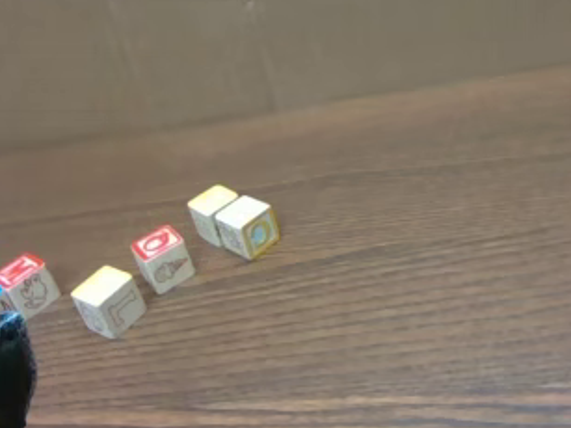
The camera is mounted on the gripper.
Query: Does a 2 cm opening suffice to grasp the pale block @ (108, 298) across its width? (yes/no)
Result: no
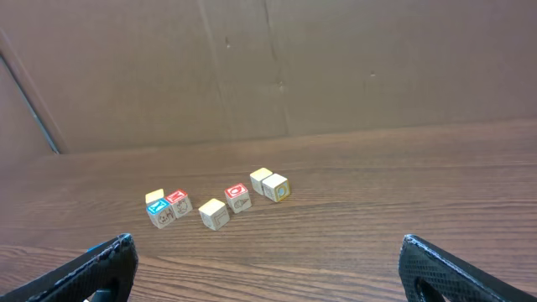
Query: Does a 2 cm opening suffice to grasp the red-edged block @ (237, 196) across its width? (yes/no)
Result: no
